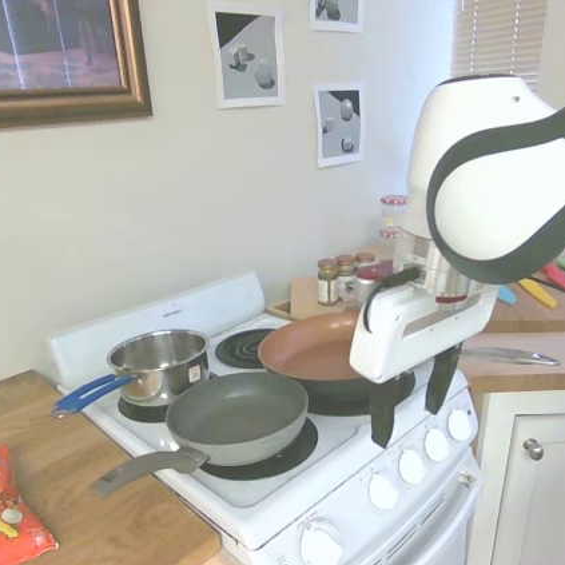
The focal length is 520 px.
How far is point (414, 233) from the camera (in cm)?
47.4
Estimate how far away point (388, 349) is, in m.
0.46
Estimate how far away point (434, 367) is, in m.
0.58
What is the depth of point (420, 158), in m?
0.45
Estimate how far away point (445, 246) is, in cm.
36.9
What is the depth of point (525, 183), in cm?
31.0
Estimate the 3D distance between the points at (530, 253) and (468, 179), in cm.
6.0
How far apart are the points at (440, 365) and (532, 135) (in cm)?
31.6
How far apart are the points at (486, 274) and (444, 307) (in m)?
0.15
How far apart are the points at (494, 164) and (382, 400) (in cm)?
27.2
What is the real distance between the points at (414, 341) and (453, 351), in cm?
10.0
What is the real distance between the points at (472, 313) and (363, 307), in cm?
14.8
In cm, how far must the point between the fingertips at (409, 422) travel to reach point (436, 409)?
4.1
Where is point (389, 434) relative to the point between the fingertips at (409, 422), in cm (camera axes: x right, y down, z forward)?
-3.2, 0.5, -3.9
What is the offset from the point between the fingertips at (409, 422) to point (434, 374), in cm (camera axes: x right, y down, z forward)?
3.1, -5.3, 0.7
